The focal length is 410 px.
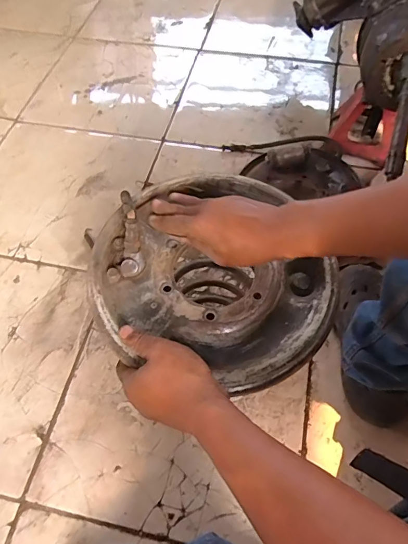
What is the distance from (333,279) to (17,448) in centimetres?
55.7

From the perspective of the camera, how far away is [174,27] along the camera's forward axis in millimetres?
1287

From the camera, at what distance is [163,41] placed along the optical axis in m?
1.244

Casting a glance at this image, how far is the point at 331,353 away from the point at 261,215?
41.7 cm

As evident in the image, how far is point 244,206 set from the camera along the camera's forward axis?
0.411 metres

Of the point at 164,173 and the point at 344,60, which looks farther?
the point at 344,60

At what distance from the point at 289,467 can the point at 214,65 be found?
1.172m

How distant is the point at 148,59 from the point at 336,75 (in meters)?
0.546

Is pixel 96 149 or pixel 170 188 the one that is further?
pixel 96 149

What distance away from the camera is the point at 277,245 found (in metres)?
0.392

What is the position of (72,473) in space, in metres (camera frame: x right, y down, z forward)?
(-0.204, 0.312, 0.632)

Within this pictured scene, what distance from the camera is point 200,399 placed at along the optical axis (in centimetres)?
33.2

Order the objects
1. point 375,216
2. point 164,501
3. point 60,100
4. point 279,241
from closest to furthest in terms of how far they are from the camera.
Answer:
point 375,216
point 279,241
point 164,501
point 60,100

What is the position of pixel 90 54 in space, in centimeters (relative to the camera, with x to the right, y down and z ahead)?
(-33.7, -64.7, 121.6)

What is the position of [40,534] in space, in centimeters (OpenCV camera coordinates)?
(-23.7, 38.1, 59.3)

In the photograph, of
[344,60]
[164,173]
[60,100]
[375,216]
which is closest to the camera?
[375,216]

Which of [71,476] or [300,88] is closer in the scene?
[71,476]

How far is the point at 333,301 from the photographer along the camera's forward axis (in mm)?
431

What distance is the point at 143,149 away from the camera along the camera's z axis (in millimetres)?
1005

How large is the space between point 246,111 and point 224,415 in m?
0.906

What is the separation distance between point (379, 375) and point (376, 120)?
0.642m

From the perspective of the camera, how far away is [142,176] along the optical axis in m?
0.954

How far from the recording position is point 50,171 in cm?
95.5
